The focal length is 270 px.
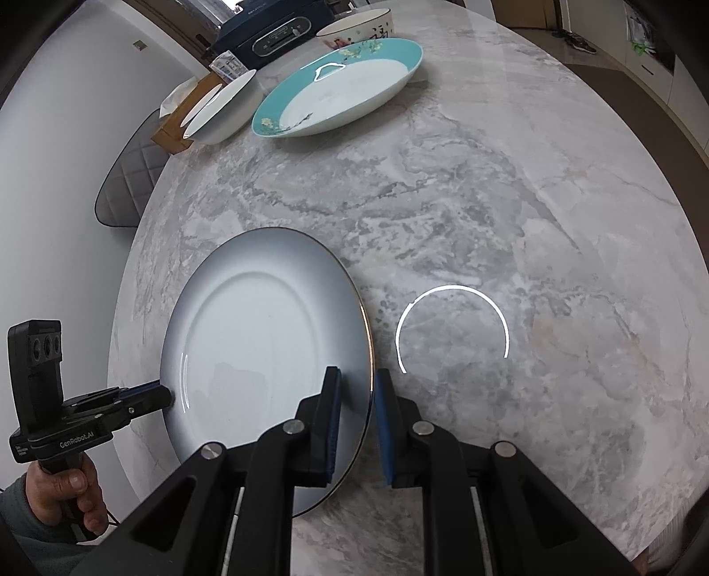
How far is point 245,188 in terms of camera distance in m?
0.260

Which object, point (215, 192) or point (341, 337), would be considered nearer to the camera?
point (341, 337)

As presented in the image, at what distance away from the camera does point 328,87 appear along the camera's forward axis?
256 millimetres

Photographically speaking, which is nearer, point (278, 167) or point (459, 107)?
point (459, 107)

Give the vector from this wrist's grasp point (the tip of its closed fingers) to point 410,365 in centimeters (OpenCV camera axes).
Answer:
(2.8, -0.6, 1.0)

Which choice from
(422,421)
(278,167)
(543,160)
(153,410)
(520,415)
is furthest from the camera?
(278,167)

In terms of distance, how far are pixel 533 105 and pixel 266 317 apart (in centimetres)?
27.6

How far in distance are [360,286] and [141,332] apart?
0.337 m

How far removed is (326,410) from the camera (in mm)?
89

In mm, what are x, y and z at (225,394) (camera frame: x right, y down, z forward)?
(-93, 62, 173)

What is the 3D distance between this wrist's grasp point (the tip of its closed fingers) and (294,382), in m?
0.042

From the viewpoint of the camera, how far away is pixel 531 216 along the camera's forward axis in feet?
0.428

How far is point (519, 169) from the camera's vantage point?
140 mm

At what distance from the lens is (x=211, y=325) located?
0.193 meters

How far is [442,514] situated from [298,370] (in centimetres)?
11.9

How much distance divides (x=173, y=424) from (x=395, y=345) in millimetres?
199

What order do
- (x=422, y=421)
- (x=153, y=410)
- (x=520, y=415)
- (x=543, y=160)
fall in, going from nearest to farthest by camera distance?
(x=422, y=421) → (x=520, y=415) → (x=543, y=160) → (x=153, y=410)

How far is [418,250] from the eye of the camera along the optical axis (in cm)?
15.6

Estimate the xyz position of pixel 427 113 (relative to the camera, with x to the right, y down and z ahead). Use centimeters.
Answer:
(6.3, -16.9, 18.5)

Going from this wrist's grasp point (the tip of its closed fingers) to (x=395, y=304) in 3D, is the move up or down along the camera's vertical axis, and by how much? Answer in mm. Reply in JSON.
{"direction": "up", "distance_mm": 38}

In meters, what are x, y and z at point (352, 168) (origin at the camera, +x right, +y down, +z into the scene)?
(-0.002, -0.112, 0.198)

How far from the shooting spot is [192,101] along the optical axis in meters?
0.402

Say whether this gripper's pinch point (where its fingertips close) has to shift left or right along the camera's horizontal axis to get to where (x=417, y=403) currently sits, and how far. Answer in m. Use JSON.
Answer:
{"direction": "right", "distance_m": 0.031}

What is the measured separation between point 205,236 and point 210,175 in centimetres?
13.2

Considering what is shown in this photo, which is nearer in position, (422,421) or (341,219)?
(422,421)

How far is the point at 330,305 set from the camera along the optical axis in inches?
5.74

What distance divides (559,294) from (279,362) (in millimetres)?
165
